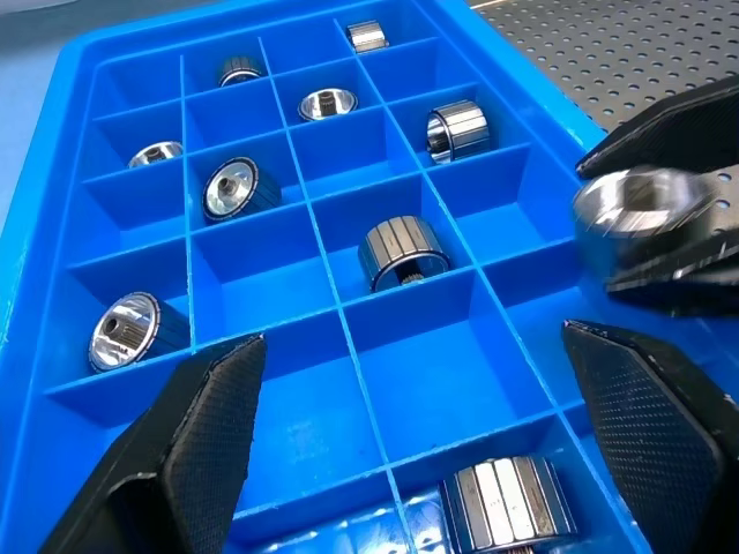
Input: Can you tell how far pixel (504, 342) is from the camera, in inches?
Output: 6.1 in
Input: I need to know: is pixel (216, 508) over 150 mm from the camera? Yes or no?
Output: no
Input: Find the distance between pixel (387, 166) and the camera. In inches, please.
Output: 9.9 in
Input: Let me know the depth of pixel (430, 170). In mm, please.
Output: 200 mm
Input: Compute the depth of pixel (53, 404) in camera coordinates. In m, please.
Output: 0.147 m
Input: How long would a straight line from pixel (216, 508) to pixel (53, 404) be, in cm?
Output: 10.7 cm
